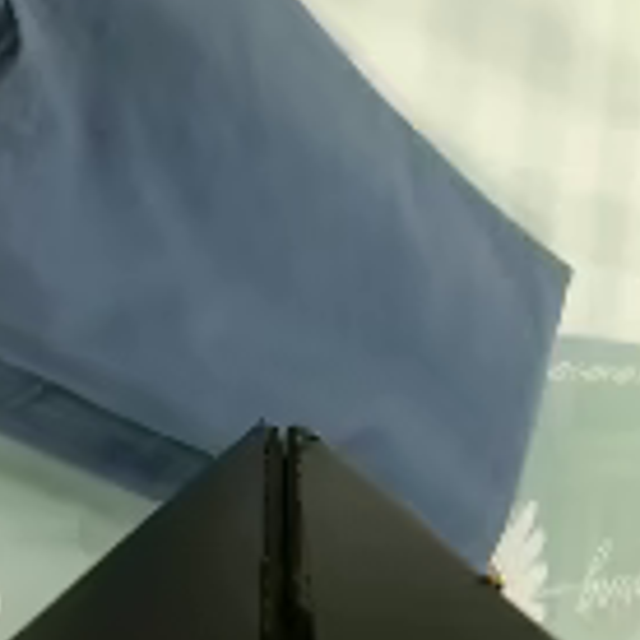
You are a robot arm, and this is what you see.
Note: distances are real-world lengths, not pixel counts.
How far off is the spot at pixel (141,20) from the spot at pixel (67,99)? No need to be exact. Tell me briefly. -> roughly 40 mm
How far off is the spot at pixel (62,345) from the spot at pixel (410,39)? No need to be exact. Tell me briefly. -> roughly 204 mm
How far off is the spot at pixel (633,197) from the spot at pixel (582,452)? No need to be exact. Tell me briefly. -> roughly 140 mm
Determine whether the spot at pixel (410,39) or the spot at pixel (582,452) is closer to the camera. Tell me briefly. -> Should be the spot at pixel (410,39).
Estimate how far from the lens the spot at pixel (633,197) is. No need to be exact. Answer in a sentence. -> It's roughly 596 mm from the lens.
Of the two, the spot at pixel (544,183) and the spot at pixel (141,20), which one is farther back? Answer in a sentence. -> That's the spot at pixel (544,183).
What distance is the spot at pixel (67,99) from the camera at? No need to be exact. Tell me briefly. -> Around 340 mm.
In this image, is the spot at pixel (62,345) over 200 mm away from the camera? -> yes
